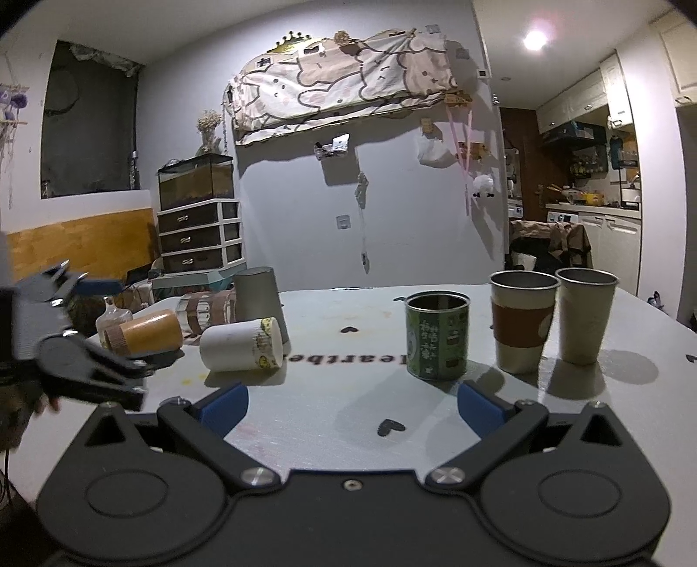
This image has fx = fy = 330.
To reach the white cup at (250, 345), the beige cup at (523, 298) would have to move horizontally in the image, toward the left.
Relative to the white cup at (250, 345), the green tin at (436, 315) is on the right in the image.
